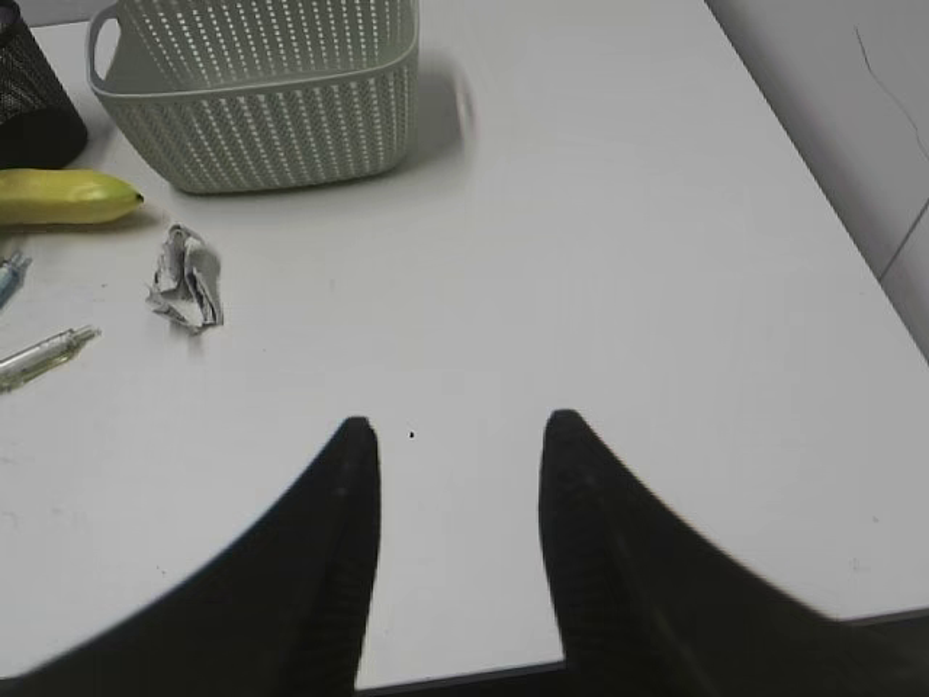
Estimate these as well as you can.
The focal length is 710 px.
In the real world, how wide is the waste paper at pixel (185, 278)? 1.6 inches
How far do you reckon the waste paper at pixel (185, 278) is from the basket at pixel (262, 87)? 4.8 inches
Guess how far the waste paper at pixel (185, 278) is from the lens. 17.0 inches
